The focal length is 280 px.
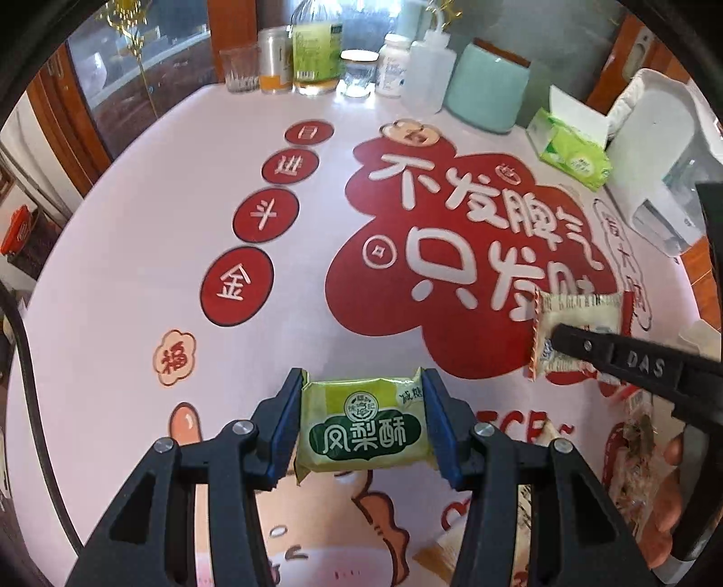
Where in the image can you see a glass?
[238,70]

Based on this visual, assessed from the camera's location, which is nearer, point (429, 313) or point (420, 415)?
point (420, 415)

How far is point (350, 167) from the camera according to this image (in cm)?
24.5

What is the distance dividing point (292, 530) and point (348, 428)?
0.308ft

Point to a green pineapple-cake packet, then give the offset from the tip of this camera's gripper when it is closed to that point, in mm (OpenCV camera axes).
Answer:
[365,429], offset (3, 13, -30)

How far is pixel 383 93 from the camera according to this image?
0.33m

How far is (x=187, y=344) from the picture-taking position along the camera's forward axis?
0.531ft

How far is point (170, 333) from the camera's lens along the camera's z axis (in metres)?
0.16

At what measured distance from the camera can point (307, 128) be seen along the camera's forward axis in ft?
0.90

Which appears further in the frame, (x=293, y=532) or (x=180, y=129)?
(x=180, y=129)

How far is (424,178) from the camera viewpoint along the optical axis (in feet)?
0.81

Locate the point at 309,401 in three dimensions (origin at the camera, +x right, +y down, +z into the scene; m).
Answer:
(-0.020, 0.039, 0.107)

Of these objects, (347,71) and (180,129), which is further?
(347,71)

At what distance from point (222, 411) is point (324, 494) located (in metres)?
0.08

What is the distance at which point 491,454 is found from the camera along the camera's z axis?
63mm

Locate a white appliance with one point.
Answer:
(664, 158)

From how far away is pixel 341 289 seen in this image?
188 millimetres

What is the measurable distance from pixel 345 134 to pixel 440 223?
6.24 inches

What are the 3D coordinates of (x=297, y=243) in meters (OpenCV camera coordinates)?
(-0.046, -0.047, 0.201)

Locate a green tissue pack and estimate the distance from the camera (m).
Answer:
(572, 149), 0.265 m

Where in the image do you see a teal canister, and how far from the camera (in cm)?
[490, 86], 25.2 cm

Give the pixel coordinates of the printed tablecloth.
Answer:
(136, 280)

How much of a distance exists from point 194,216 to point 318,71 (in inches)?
11.15
